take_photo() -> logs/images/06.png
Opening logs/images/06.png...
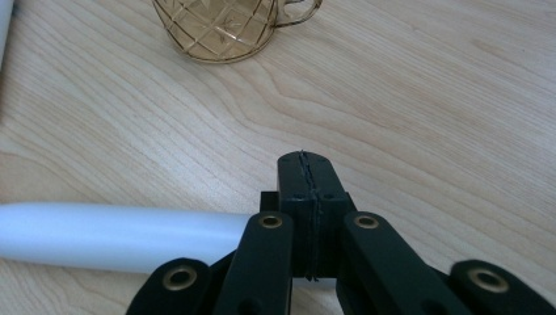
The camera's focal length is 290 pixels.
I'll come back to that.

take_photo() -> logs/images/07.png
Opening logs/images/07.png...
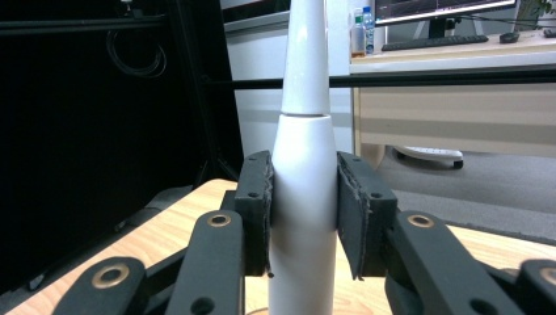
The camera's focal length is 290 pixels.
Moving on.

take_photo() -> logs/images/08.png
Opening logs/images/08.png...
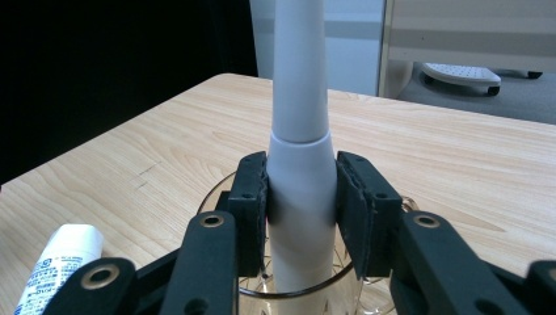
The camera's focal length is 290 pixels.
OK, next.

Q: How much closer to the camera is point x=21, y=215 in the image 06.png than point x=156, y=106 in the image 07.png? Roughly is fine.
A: 1322 mm
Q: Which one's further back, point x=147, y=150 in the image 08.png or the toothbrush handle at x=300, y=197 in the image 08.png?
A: point x=147, y=150 in the image 08.png
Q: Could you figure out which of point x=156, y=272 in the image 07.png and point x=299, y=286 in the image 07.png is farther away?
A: point x=299, y=286 in the image 07.png
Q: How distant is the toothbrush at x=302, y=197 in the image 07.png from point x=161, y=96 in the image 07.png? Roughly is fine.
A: 1521 mm
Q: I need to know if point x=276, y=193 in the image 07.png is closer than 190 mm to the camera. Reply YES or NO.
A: YES
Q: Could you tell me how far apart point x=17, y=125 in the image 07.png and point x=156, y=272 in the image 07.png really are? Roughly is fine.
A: 1293 mm
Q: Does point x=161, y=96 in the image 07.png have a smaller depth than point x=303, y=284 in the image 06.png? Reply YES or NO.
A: NO
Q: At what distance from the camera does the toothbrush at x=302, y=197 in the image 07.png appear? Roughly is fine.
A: 93 mm
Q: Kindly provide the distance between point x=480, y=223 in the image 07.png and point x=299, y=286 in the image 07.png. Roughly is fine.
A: 1406 mm
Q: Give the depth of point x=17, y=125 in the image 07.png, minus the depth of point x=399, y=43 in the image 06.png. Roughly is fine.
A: 816 mm
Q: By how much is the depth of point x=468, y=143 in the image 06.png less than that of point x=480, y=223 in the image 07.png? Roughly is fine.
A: 1051 mm
